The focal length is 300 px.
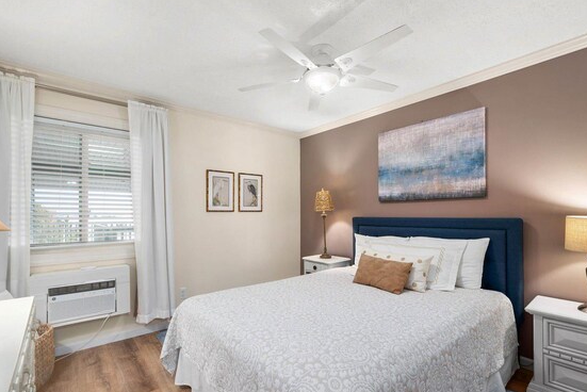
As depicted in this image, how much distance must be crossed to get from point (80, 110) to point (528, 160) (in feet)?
13.5

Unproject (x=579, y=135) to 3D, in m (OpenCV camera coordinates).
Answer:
(2.13, -0.45, 2.30)

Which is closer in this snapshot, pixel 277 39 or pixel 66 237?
pixel 277 39

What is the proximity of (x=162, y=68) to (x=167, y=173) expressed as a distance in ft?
3.59

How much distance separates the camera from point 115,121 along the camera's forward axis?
3.07 m

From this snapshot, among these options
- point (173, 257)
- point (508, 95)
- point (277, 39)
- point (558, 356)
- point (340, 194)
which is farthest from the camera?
point (340, 194)

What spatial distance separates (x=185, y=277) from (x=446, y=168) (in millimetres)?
3082

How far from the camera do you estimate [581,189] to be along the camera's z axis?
7.47 feet

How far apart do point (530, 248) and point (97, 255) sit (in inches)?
154

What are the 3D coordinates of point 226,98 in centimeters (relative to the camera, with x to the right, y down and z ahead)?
(-74, -106, 325)

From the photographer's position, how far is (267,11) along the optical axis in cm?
186

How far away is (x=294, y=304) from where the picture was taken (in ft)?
6.77

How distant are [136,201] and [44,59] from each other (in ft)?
4.61

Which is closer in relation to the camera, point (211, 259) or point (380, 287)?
point (380, 287)

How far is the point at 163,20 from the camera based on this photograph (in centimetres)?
195

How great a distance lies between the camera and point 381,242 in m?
3.06

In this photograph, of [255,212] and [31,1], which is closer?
[31,1]

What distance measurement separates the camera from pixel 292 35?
2104mm

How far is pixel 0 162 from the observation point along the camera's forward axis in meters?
2.39

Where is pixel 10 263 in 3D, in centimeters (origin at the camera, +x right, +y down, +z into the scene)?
(-237, 57, 241)

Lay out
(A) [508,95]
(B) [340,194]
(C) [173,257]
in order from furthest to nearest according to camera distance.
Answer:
(B) [340,194], (C) [173,257], (A) [508,95]

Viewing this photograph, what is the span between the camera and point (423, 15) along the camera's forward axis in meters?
1.95

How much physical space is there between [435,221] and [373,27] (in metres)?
1.92
